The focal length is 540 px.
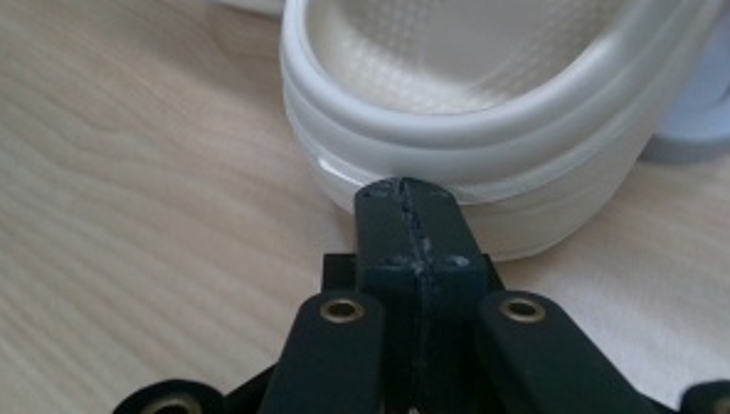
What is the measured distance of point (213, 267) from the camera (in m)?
0.163

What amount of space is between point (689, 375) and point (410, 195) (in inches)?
3.34

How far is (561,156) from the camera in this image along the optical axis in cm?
9.5

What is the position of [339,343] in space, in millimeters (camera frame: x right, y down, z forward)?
(-3, 17, 65)

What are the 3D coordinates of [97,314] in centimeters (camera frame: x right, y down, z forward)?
(-8.2, 3.3, 16.4)

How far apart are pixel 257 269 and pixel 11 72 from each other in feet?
0.507

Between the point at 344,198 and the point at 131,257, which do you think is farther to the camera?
the point at 131,257

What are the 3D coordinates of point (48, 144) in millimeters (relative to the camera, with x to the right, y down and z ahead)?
(-120, -24, 200)

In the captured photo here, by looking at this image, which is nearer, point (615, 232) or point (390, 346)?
point (390, 346)

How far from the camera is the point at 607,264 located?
0.463ft

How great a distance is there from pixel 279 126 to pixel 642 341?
4.90 inches

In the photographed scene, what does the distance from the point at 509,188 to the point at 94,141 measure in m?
0.161

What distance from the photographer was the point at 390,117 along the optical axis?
9.5 centimetres

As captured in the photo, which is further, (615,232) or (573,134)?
(615,232)

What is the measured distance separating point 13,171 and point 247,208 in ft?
0.325

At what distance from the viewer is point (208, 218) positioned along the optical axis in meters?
0.171

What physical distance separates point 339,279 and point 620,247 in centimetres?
8.9

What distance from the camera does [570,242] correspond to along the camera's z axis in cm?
14.6

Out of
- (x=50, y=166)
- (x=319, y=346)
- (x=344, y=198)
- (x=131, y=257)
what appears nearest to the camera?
(x=319, y=346)

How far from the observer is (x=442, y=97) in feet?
0.460

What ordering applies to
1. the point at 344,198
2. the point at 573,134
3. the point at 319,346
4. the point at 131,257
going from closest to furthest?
the point at 319,346 → the point at 573,134 → the point at 344,198 → the point at 131,257

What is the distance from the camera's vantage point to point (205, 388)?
0.060m

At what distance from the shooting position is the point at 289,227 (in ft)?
0.539
